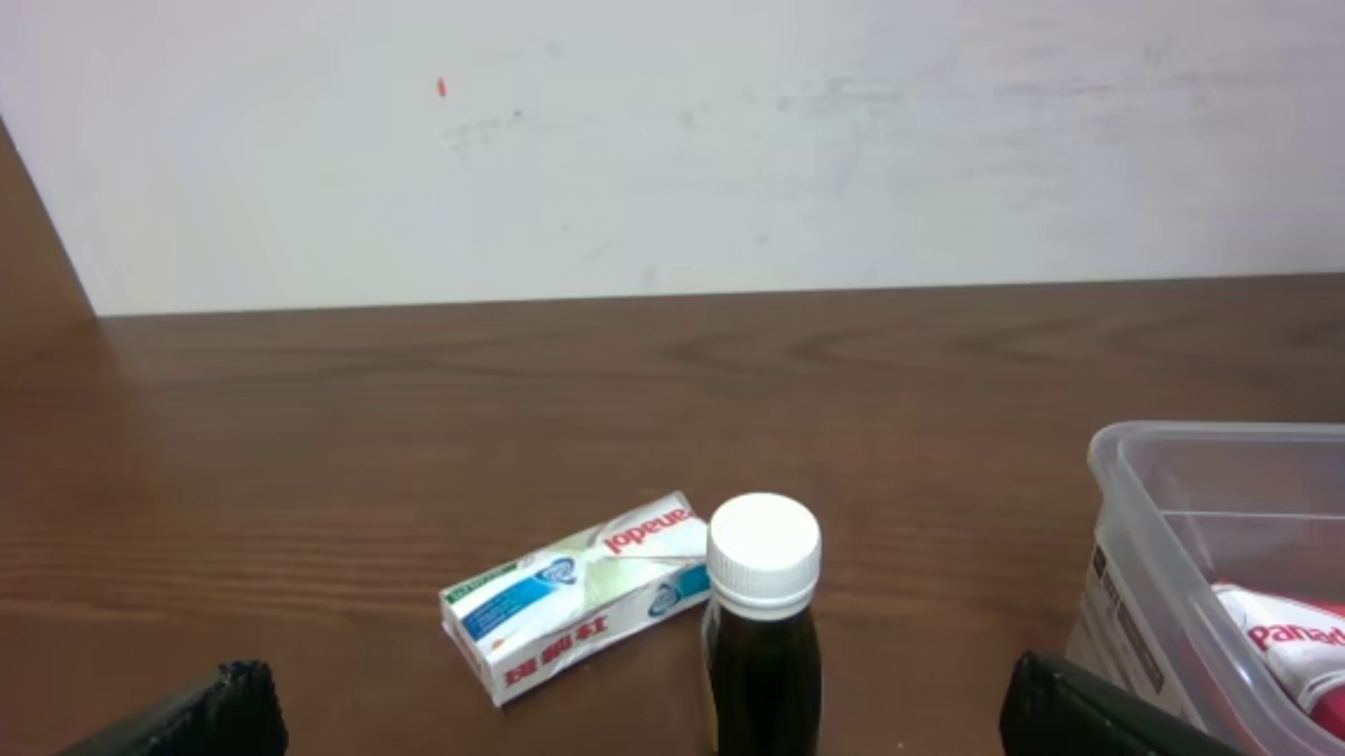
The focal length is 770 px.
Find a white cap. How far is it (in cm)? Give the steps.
Position in the image: (766, 531)
Opposite edges: (764, 494), (764, 618)
Size in pixels = 618 - 494 = 124 px
Real size ≈ 3.3 cm
Depth = focal length × real size / size in pixels = 770 × 3.3 / 124 = 20.5 cm
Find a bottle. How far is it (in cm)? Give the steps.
Position in the image: (761, 649)
Opposite edges: (705, 665), (820, 665)
Size in pixels = 820 - 705 = 115 px
Real size ≈ 3.1 cm
Depth = focal length × real size / size in pixels = 770 × 3.1 / 115 = 20.8 cm
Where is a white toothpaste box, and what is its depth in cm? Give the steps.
Position in the image: (552, 606)
Opposite edges: (558, 543), (609, 644)
Size in pixels = √((609 - 558)² + (644 - 543)²) = 113 px
Real size ≈ 4.5 cm
Depth = focal length × real size / size in pixels = 770 × 4.5 / 113 = 30.7 cm
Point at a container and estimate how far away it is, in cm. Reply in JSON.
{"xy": [1235, 501], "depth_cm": 25.0}
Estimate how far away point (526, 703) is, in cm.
29.3
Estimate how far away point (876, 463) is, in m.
0.406
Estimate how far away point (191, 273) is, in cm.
65.8
